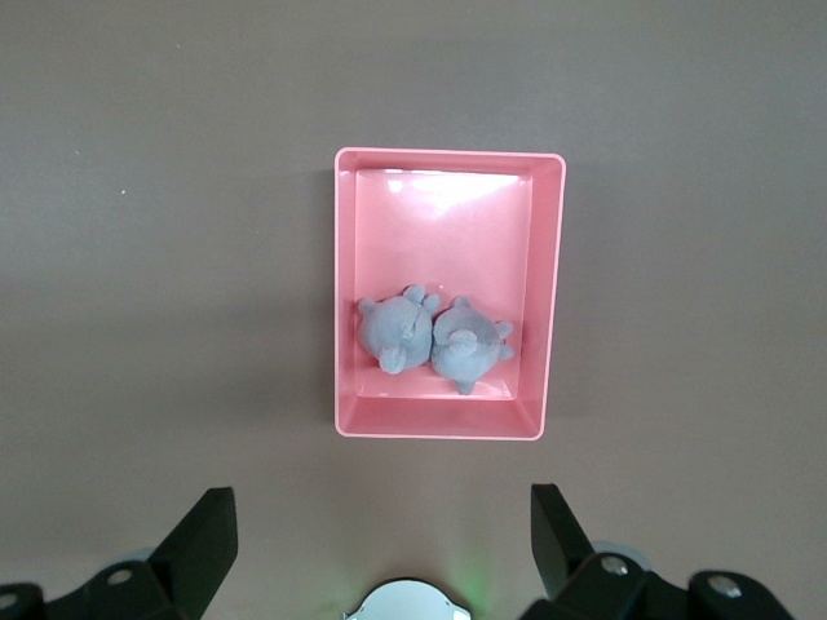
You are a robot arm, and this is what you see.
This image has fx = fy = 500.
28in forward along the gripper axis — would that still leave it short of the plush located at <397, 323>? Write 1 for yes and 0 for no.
0
